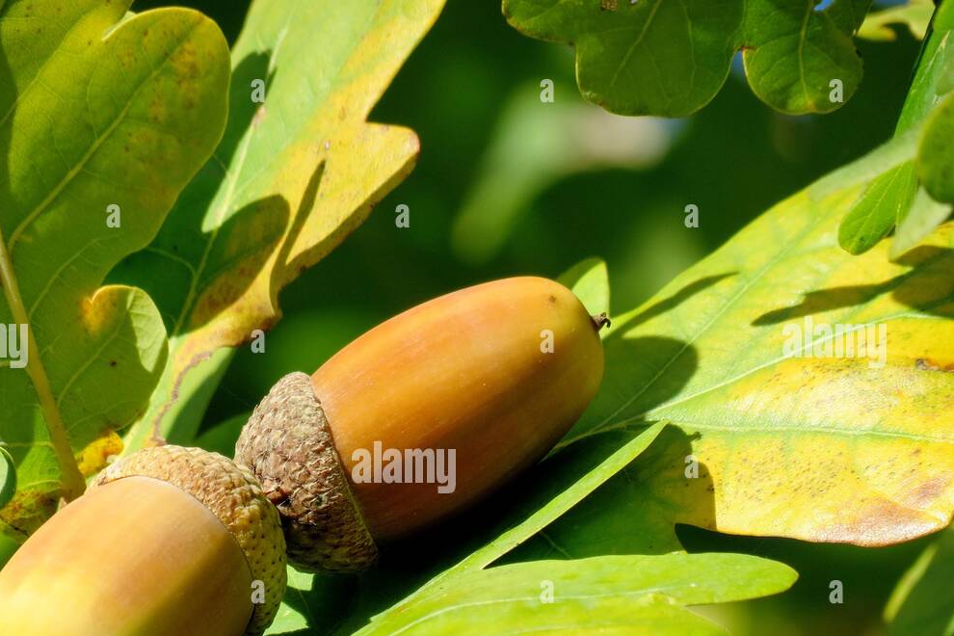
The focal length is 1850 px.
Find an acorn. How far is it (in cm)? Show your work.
Pixel: (420, 416)
Edge pixels: (278, 504), (603, 321)
Size in the image = sqrt((603 - 278)^2 + (504 - 321)^2) = 373 px
Actual size: about 3.1 cm
Distance from the camera = focal length * actual size / size in the image = 1850 * 3.1 / 373 = 15.4 cm
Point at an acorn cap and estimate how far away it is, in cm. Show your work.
Pixel: (304, 480)
Edge pixels: (270, 390), (345, 572)
Size in the image = sqrt((345 - 270)^2 + (572 - 390)^2) = 197 px
Actual size: about 1.7 cm
Distance from the camera = focal length * actual size / size in the image = 1850 * 1.7 / 197 = 16.0 cm
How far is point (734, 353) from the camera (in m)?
0.164
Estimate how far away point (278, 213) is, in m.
0.168
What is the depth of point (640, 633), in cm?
13.2
